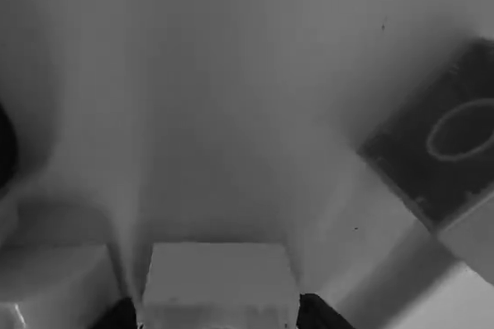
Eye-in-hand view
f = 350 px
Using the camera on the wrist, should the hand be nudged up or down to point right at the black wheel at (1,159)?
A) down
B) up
B
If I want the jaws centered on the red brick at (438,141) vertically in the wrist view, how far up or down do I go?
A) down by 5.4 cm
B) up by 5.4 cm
B
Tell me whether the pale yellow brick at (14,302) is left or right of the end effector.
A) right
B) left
B
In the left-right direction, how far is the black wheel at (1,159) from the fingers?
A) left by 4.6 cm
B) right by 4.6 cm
A
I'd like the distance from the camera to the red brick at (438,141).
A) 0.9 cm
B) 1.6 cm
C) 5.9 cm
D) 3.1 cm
C
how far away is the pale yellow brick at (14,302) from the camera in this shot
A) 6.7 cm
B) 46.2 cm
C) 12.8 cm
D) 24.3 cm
A
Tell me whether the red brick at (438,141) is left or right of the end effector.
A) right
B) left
A
